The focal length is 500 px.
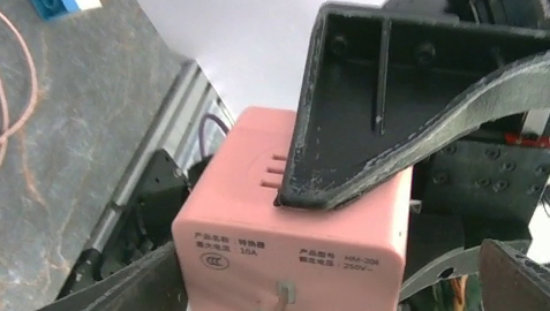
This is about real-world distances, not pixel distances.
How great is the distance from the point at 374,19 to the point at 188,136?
56.9cm

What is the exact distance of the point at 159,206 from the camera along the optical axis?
55.0 cm

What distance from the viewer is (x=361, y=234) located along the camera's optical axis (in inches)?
4.73

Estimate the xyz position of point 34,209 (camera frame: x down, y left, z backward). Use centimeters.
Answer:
(4.7, 20.5, -45.4)

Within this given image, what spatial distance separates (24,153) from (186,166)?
0.797ft

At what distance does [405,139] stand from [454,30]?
51 millimetres

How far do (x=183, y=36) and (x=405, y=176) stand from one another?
0.668 m

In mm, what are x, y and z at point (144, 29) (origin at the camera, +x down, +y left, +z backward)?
(-166, 169, -697)

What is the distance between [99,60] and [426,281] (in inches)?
19.68

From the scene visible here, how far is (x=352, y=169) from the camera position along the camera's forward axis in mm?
129

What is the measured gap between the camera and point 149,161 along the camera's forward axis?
24.21 inches

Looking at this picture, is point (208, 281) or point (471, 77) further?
point (471, 77)

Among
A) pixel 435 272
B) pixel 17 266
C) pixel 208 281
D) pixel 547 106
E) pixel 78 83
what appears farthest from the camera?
pixel 78 83

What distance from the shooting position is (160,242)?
1.787 feet

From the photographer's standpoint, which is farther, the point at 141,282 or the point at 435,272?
the point at 435,272

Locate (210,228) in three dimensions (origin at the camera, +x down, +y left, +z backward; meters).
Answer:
(0.019, 0.016, -0.128)

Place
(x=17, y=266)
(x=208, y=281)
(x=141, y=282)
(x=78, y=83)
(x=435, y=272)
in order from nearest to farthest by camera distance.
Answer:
(x=141, y=282)
(x=208, y=281)
(x=435, y=272)
(x=17, y=266)
(x=78, y=83)

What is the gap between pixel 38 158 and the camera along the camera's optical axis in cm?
47.5

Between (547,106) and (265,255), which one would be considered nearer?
(265,255)

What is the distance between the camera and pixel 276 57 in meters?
0.768

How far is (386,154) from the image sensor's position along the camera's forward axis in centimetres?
13.3

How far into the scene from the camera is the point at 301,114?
14.4 cm

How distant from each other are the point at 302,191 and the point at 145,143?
1.719ft
